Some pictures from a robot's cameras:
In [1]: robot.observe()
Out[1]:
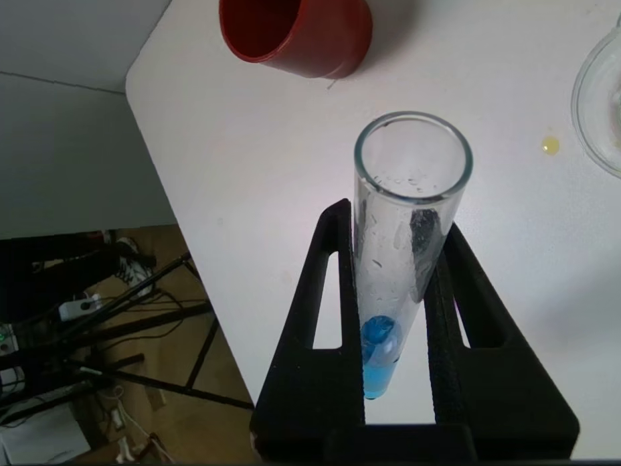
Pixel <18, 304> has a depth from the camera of 5.1 feet.
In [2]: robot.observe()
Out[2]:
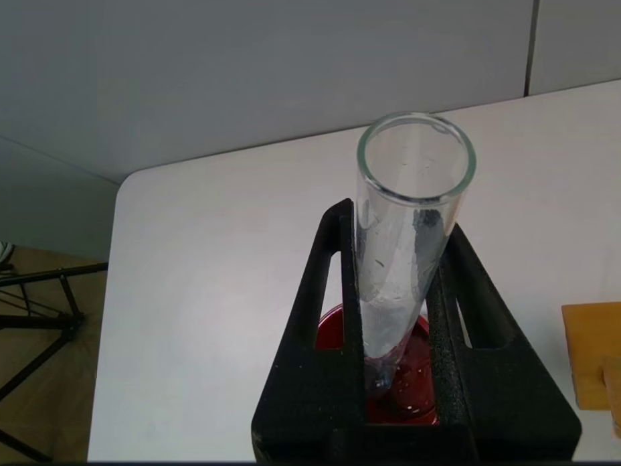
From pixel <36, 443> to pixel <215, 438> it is 4.7 feet.
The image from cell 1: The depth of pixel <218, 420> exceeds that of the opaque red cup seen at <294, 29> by 5.0 feet.
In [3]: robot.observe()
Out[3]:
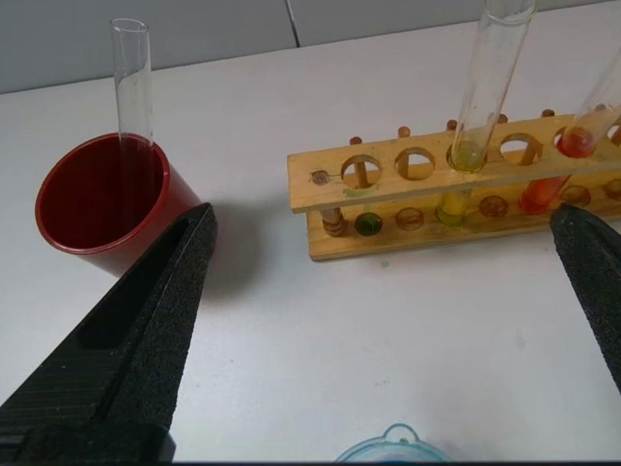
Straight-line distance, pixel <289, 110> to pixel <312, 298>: 0.6 feet.
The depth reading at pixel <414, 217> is 1.0 feet.
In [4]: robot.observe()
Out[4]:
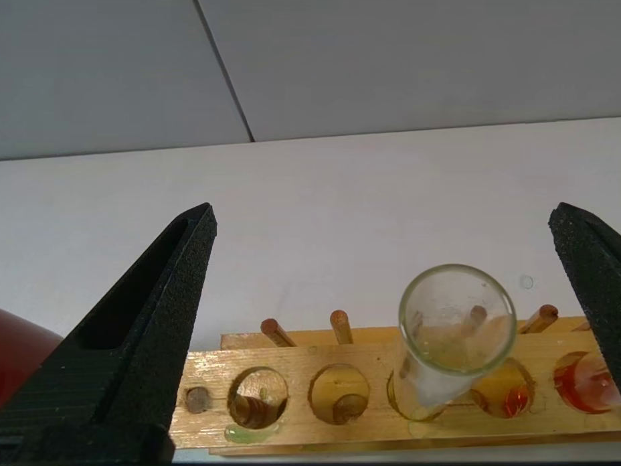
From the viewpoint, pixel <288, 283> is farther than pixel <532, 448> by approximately 0.2 feet.
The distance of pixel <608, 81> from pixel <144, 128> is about 1.1 feet.
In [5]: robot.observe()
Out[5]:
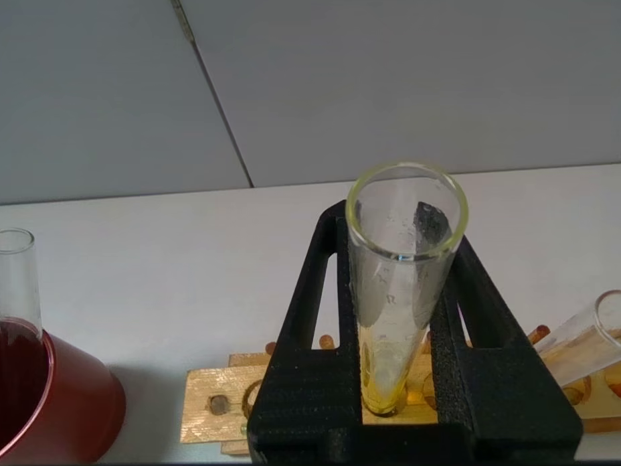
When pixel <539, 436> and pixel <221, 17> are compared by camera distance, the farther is pixel <221, 17>.
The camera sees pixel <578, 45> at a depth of 0.9 feet.
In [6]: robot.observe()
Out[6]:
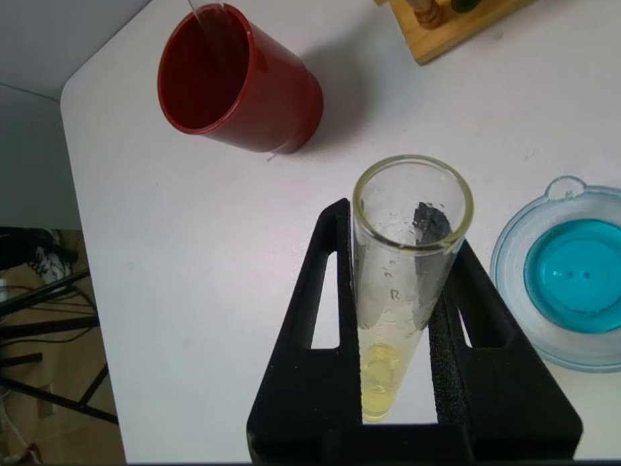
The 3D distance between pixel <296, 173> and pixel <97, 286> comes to 0.9 feet.
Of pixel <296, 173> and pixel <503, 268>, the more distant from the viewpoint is pixel <296, 173>.
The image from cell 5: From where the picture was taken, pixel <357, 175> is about 1.3 feet away.
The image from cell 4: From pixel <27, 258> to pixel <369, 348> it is 0.9 feet.
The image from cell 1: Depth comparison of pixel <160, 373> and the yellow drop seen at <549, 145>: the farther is pixel <160, 373>.
